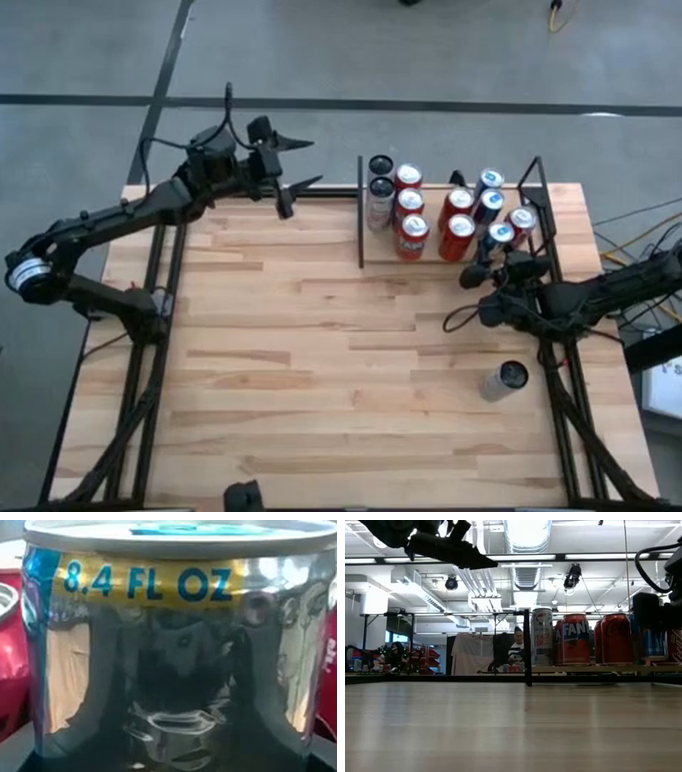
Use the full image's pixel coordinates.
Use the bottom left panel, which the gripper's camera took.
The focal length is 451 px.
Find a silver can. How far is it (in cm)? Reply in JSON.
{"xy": [178, 699], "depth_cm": 6.5}
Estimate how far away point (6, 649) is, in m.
0.119
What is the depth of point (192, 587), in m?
0.061
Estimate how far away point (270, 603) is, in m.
0.063
